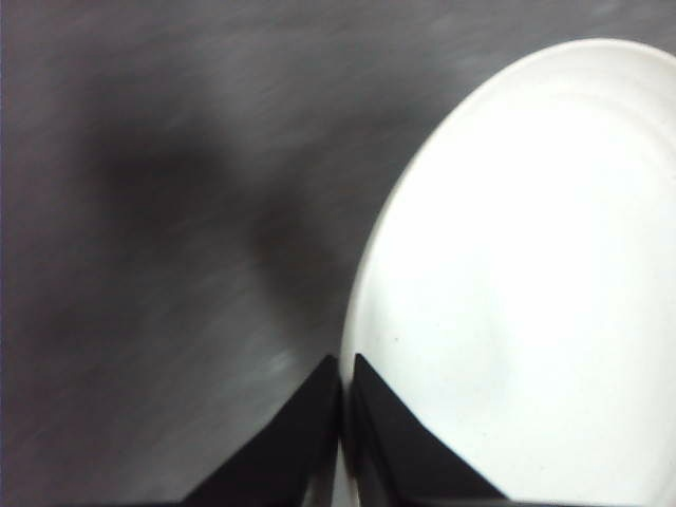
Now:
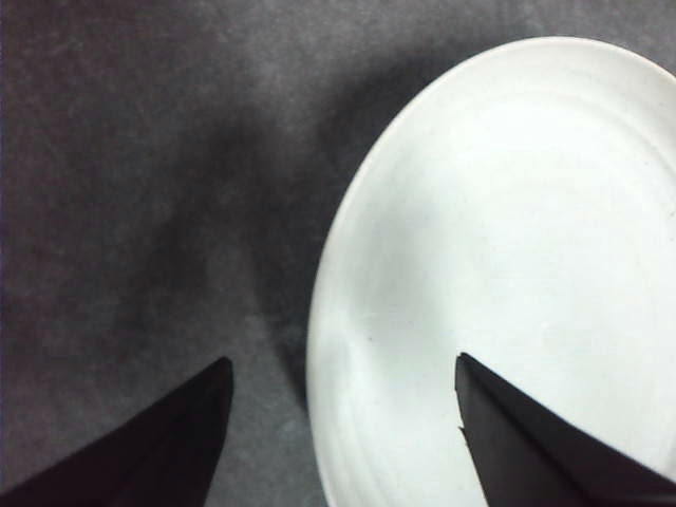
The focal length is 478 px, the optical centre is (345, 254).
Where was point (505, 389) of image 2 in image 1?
on the gripper
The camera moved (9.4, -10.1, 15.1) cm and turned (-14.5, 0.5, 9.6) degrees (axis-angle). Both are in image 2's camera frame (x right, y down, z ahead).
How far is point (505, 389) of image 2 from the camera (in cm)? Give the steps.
Match in image 1: it moves with the camera, so can't triangulate
Depth ≈ 10.1 cm
